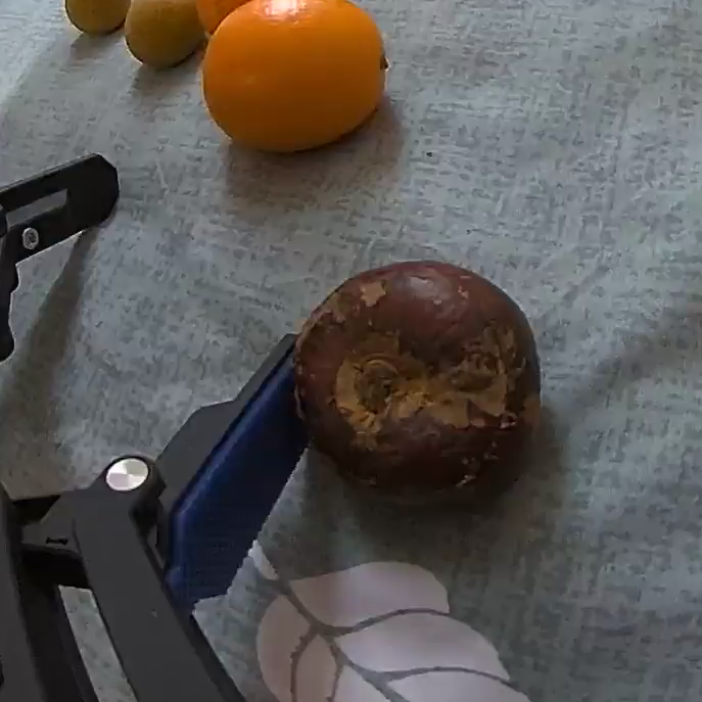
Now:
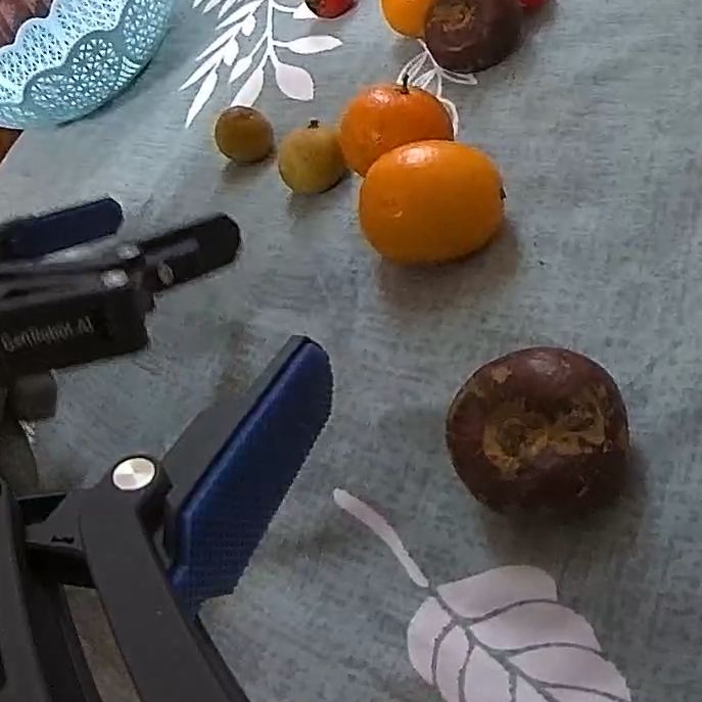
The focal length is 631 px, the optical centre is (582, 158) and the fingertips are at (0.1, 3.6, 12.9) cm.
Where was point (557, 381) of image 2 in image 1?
[447, 314]
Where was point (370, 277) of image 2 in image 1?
[216, 166]
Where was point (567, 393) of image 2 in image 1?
[459, 335]
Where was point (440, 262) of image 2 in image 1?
[303, 147]
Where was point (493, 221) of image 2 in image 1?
[370, 97]
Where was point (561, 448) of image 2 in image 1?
[441, 414]
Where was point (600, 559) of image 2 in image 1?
[504, 560]
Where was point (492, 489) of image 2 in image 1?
[343, 456]
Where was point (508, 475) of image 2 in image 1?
[365, 441]
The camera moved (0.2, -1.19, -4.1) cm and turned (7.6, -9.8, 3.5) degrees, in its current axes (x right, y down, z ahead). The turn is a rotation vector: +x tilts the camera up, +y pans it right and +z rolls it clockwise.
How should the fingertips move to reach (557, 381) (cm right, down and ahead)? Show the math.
Match in image 1: (447, 314)
Lens distortion: too large to triangulate
Depth by eye ~ 12.9 cm
Right of the camera ~ -0.5 cm
Down from the camera ~ 4.8 cm
Offset = (right, down, depth) - fingertips = (-0.5, 4.8, 12.9) - (0.1, 3.6, 12.9) = (-0.6, 1.2, 0.0) cm
Between the fingers? maybe
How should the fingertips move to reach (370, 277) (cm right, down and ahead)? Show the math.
Match in image 1: (216, 166)
Lens distortion: too large to triangulate
Depth by eye ~ 19.3 cm
Right of the camera ~ -6.9 cm
Down from the camera ~ 3.8 cm
Offset = (right, down, depth) - fingertips = (-6.9, 3.8, 19.3) - (0.1, 3.6, 12.9) = (-7.0, 0.2, 6.4) cm
Between the fingers? no
